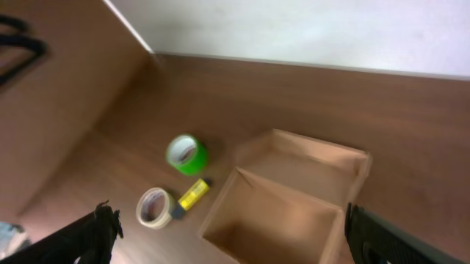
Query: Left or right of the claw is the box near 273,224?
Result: That's right.
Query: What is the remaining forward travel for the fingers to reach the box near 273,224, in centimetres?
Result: About 27.0 centimetres.
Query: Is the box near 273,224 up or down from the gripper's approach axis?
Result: Shift down.
